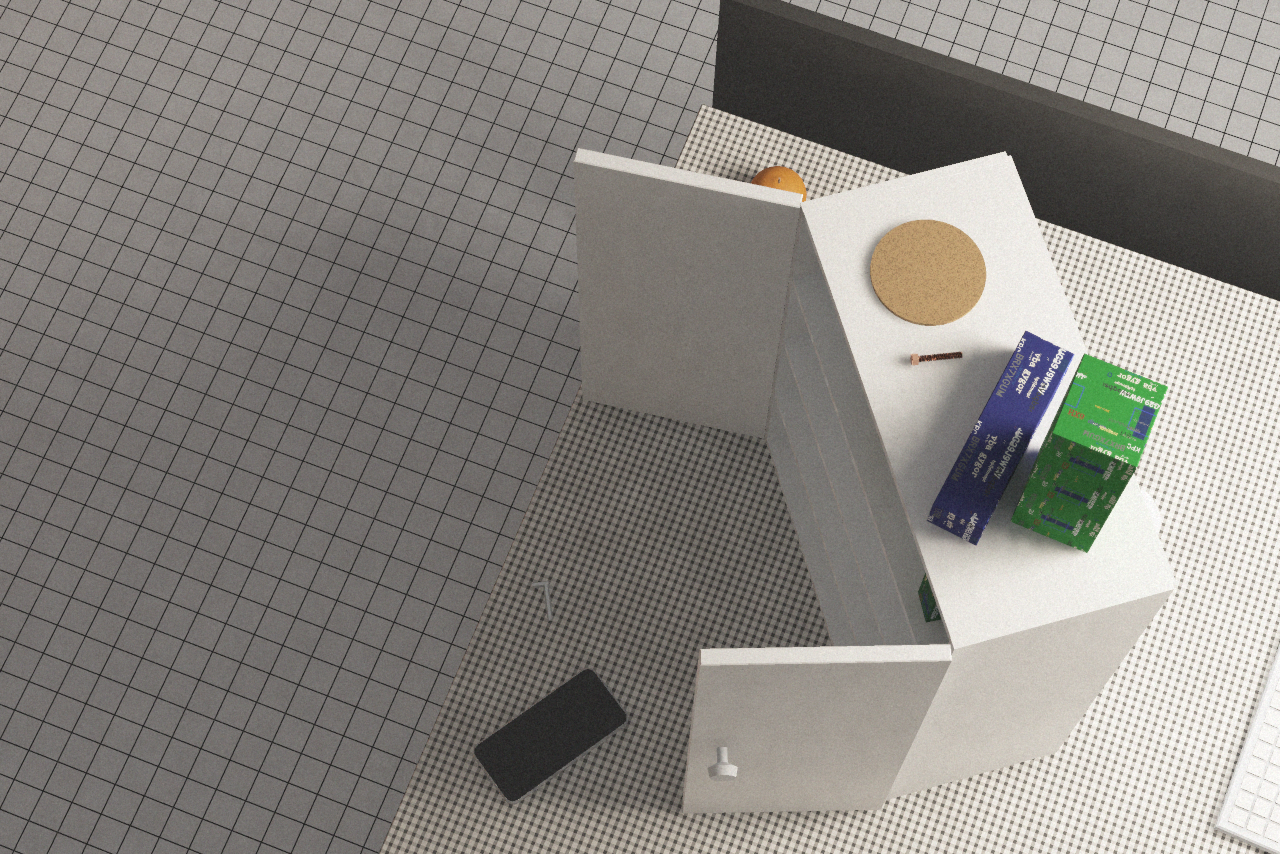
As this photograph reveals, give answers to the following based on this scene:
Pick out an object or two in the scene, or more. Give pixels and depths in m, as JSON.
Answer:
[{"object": "hex key", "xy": [547, 597], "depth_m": 2.461}]

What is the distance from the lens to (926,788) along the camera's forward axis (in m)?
2.390

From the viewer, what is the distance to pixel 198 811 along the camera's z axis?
3006 millimetres

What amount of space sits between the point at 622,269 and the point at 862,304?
31.4cm

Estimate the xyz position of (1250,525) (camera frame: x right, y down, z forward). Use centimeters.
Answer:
(66.0, 10.7, 250.3)

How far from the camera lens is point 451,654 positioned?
3088mm

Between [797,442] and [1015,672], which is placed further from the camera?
[797,442]

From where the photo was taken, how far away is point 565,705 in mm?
2414

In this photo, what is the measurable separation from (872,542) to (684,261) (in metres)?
0.320

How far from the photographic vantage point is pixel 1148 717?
2.423 m

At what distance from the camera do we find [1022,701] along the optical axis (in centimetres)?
213.2

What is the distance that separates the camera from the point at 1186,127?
339.7 cm

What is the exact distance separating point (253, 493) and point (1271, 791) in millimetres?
1449

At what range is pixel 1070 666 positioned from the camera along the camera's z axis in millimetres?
2053

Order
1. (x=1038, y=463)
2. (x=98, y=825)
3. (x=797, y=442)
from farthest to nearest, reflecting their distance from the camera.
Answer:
(x=98, y=825), (x=797, y=442), (x=1038, y=463)

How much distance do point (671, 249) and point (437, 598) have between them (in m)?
1.081

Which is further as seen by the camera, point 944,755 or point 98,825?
point 98,825

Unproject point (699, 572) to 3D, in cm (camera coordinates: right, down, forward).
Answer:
(6.4, 15.6, 247.8)
